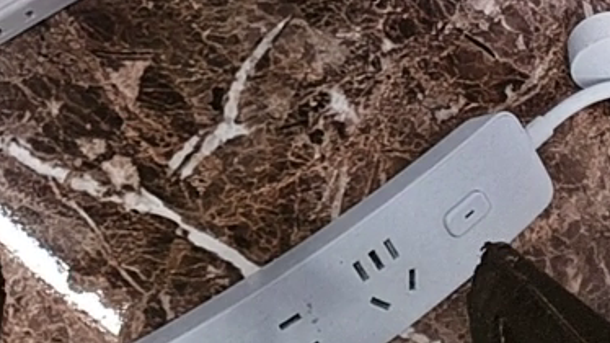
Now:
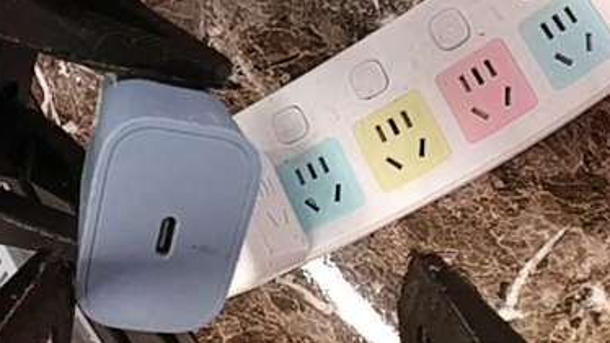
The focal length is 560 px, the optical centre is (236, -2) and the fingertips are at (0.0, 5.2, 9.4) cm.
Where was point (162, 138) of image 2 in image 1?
out of view
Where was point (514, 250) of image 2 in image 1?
[225, 47]
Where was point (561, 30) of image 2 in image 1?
out of view
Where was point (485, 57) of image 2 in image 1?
out of view
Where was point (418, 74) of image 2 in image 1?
out of view
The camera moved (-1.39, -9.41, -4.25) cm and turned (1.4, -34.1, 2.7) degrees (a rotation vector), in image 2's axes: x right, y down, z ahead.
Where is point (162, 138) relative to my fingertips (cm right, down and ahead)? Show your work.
Same point in image 1: out of view, so can't triangulate
Depth ~ 8.8 cm
Right of the camera = (x - centre x) * depth / focal length = (162 - 236) * 8.8 / 560 = -1.2 cm
Down from the camera = (y - centre y) * depth / focal length = (138 - (-2)) * 8.8 / 560 = 2.2 cm
Offset = (right, down, depth) - fingertips = (-1.2, 2.2, 8.8) - (0.0, 5.2, 9.4) = (-1.2, -3.0, -0.6) cm
Between the fingers? no
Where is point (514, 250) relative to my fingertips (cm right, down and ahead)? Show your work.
Same point in image 1: (225, 47)
Lens distortion: too large to triangulate
Depth ~ 21.5 cm
Right of the camera ~ 12.6 cm
Down from the camera ~ 11.4 cm
Offset = (right, down, depth) - fingertips = (12.6, 11.4, 21.5) - (0.0, 5.2, 9.4) = (12.6, 6.2, 12.1) cm
Between the fingers? no
